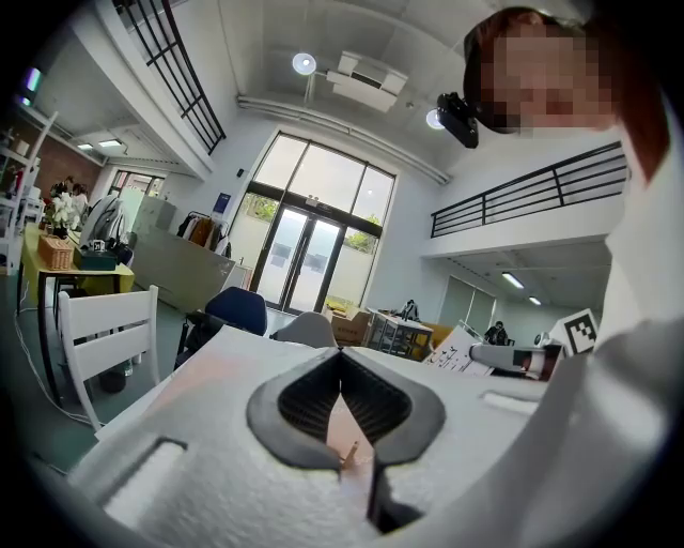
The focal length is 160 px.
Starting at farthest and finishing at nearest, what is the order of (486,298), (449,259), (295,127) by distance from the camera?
(486,298) > (449,259) > (295,127)

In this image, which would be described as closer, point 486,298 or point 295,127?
point 295,127

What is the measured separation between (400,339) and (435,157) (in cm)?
526.6

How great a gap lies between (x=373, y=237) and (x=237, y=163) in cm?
387.0

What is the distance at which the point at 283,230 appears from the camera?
3635 millimetres

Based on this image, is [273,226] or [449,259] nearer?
[273,226]

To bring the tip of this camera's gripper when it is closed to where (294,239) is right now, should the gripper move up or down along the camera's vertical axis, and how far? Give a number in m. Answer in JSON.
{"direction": "up", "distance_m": 0.769}

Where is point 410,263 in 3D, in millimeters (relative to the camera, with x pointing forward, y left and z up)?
(4053, -1832, 150)

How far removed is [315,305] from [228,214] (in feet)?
9.469

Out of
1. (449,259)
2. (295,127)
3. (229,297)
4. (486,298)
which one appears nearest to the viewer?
(229,297)

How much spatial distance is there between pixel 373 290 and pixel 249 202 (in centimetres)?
367.4

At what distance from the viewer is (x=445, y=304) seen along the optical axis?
438.4 cm

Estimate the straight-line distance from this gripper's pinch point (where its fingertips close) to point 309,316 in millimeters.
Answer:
1245

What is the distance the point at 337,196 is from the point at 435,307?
13.560 ft

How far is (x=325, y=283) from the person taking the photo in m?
3.835

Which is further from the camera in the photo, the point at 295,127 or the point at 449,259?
the point at 449,259

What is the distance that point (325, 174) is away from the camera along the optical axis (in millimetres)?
3888

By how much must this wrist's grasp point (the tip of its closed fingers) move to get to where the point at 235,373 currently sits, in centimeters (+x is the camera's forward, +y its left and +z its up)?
(25.7, 30.9, -24.3)

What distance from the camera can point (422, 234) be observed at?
13.604 ft

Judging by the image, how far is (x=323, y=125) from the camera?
3.380m

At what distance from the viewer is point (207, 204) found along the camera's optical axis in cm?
290.4

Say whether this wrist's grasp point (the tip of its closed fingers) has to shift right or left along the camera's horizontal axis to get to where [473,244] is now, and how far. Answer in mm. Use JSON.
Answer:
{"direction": "right", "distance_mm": 2587}

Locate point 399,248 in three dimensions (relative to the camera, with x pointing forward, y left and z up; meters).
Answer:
(3.979, -1.480, 0.530)

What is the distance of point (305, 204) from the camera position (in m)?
3.689

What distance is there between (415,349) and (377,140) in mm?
5041

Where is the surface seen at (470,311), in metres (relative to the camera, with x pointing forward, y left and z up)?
(4.779, -4.629, -1.520)

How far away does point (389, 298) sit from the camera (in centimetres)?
389.7
